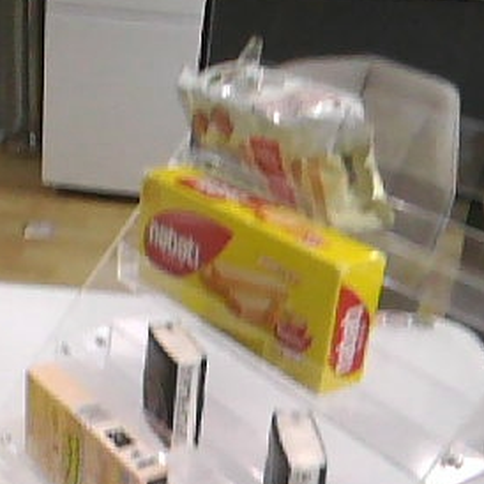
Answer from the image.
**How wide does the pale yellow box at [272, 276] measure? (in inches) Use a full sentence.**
In reality, the pale yellow box at [272, 276] is 4 inches wide.

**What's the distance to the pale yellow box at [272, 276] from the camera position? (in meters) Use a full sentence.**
Relative to the camera, the pale yellow box at [272, 276] sits at a depth of 0.53 meters.

